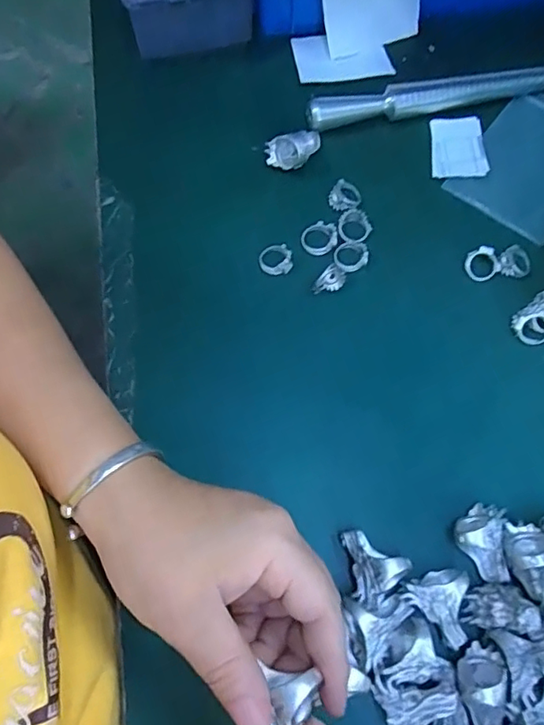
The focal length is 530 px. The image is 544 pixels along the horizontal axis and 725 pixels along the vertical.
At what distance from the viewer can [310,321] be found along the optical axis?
0.345 m

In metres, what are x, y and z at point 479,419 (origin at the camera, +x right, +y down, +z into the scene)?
(0.126, 0.035, 0.325)

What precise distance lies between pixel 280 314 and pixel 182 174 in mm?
130

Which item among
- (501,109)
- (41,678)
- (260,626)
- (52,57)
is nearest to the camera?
(41,678)

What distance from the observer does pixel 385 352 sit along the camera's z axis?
34.1cm

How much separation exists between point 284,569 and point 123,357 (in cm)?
18.0

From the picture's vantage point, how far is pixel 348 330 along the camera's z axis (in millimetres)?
344

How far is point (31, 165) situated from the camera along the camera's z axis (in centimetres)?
132.8

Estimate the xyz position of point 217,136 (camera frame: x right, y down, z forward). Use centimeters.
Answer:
(-4.0, -16.7, 39.4)

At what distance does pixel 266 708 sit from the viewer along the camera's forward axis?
0.202 meters

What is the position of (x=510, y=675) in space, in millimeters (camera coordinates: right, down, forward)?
(114, 149, 254)

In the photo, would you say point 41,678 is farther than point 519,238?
No

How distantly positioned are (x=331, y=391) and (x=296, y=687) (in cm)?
16.9

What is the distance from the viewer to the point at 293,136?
36.7cm

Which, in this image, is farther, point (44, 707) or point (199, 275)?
point (199, 275)

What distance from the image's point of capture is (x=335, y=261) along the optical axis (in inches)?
13.96

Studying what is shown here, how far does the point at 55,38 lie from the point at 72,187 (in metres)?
0.496

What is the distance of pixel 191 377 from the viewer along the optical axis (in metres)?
0.335

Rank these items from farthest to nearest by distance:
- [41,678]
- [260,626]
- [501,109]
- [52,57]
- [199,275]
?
[52,57] > [501,109] > [199,275] > [260,626] > [41,678]

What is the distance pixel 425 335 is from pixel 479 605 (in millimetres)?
159

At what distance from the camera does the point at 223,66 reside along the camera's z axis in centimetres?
41.4

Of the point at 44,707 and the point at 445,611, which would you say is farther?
the point at 445,611

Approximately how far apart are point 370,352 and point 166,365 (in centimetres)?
13.0
